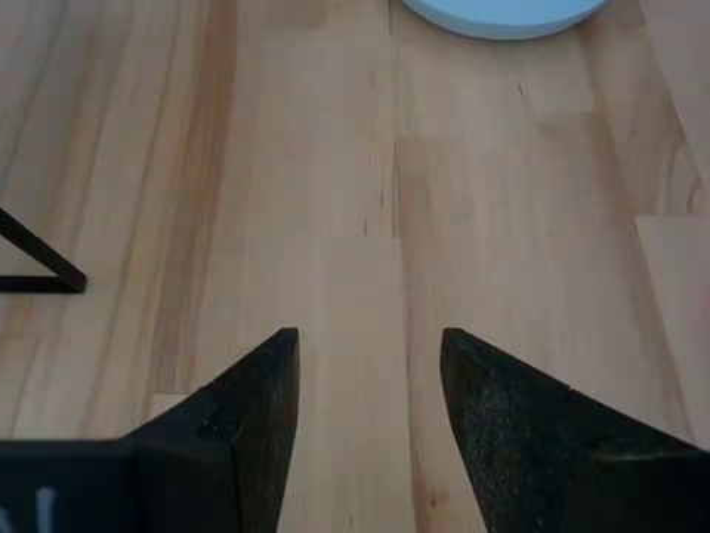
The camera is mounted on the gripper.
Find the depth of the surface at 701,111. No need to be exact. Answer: That's 13 in.
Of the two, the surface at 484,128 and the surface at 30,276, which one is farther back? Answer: The surface at 484,128 is the farther one.
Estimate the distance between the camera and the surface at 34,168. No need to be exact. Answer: Approximately 12 in.
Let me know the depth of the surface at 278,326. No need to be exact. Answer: It's roughly 10 in from the lens.
